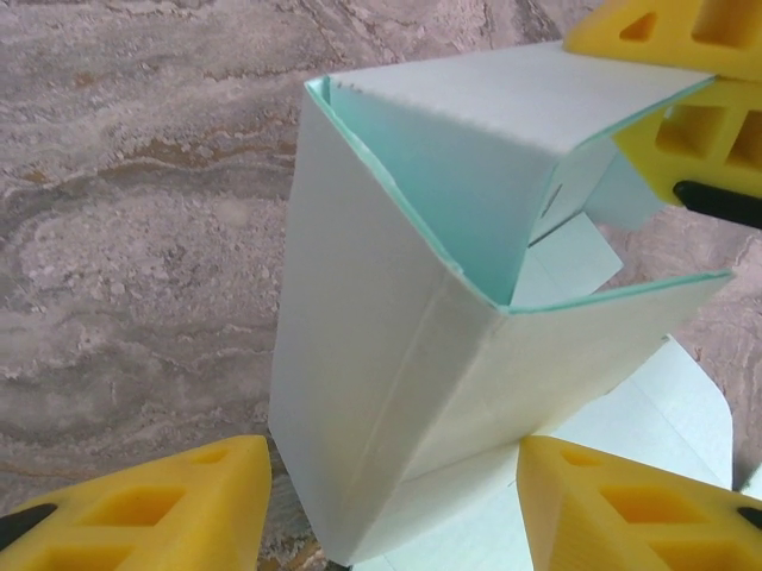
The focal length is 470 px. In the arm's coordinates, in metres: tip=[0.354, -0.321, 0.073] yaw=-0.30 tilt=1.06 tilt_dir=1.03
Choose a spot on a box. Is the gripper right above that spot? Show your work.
Box: at (357, 357)
Where the gripper would land: (393, 461)
Offset right in the image ≈ -0.016 m
Offset up in the image ≈ 0.010 m
Image right, in the arm's axes = (cos(yaw), sin(yaw)) = (cos(-0.30), sin(-0.30)) = (0.955, -0.296)
Image up, in the arm's axes = (-sin(yaw), cos(yaw)) = (0.296, 0.955)
Move = offset right * image right + offset up * image up = -0.016 * (0.955, -0.296) + 0.010 * (0.296, 0.955) = (-0.012, 0.014) m
Target = tip + move = (0.354, -0.321) + (-0.012, 0.014) = (0.342, -0.307) m
Length of the move = sqrt((-0.012)^2 + 0.014^2) = 0.018 m
Lined up (within 0.02 m)? 0.018 < 0.02, so yes
